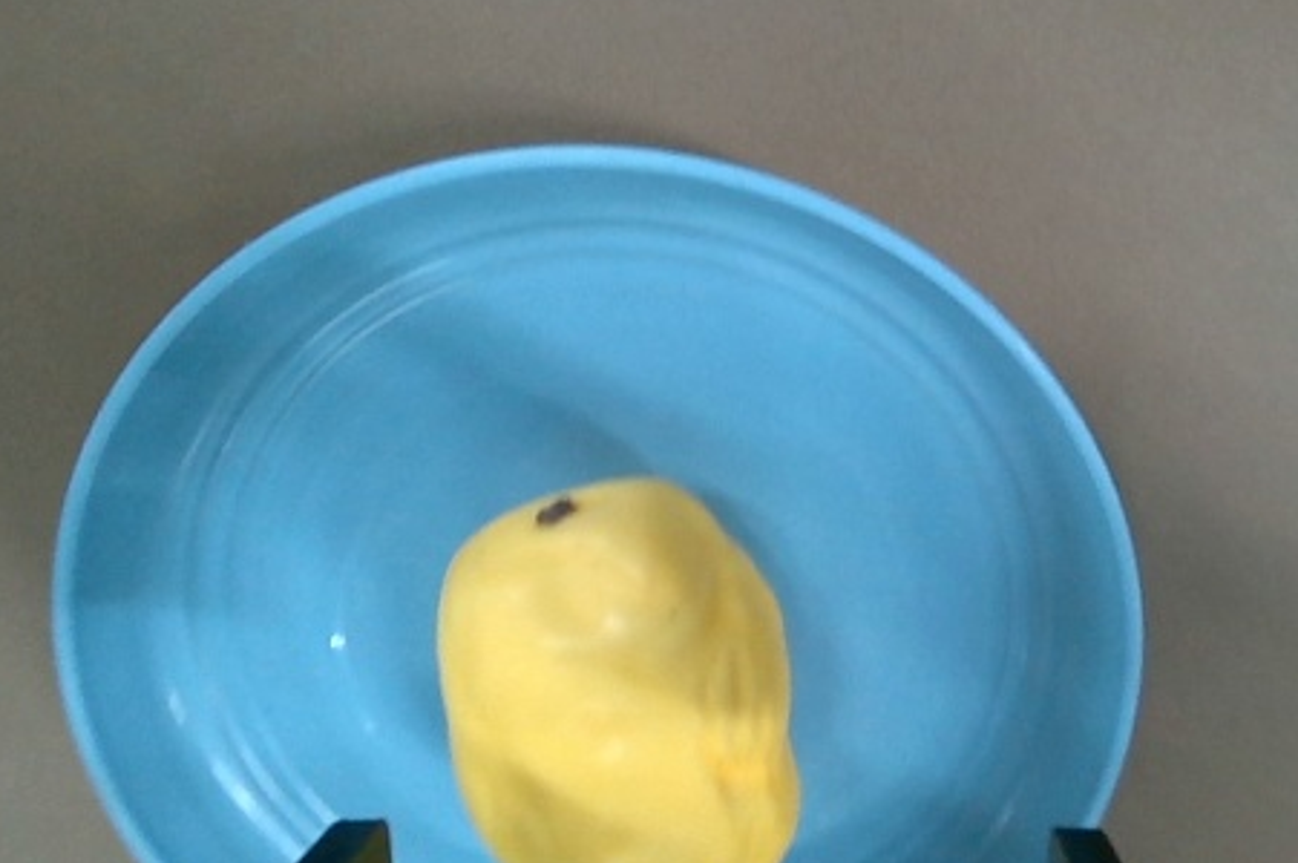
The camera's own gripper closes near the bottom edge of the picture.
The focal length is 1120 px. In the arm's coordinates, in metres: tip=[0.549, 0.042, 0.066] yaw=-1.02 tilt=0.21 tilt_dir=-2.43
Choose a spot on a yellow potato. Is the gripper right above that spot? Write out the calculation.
Yellow potato: pixel (614, 671)
Going straight down, the gripper lands at: (733, 775)
Error right in the picture ~ -0.018 m
Error up in the picture ~ 0.020 m
Picture right, in the arm's axes = (cos(yaw), sin(yaw)) = (cos(-1.02), sin(-1.02)) = (0.523, -0.852)
Picture up, in the arm's axes = (-sin(yaw), cos(yaw)) = (0.852, 0.523)
Move = error right * picture right + error up * picture up = -0.018 * (0.523, -0.852) + 0.020 * (0.852, 0.523) = (0.008, 0.026) m
Goal = tip + move = (0.549, 0.042) + (0.008, 0.026) = (0.557, 0.068) m
Distance to move = sqrt(0.008**2 + 0.026**2) = 0.027 m
Lined up (within 0.02 m)? 0.027 >= 0.02, so no
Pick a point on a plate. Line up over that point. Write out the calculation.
Plate: pixel (473, 335)
Going straight down, the gripper lands at: (733, 775)
Error right in the picture ~ -0.045 m
Error up in the picture ~ 0.064 m
Picture right, in the arm's axes = (cos(yaw), sin(yaw)) = (cos(-1.02), sin(-1.02)) = (0.523, -0.852)
Picture up, in the arm's axes = (-sin(yaw), cos(yaw)) = (0.852, 0.523)
Move = error right * picture right + error up * picture up = -0.045 * (0.523, -0.852) + 0.064 * (0.852, 0.523) = (0.031, 0.072) m
Goal = tip + move = (0.549, 0.042) + (0.031, 0.072) = (0.580, 0.114) m
Distance to move = sqrt(0.031**2 + 0.072**2) = 0.078 m
Lined up already (within 0.02 m)? 0.078 >= 0.02, so no
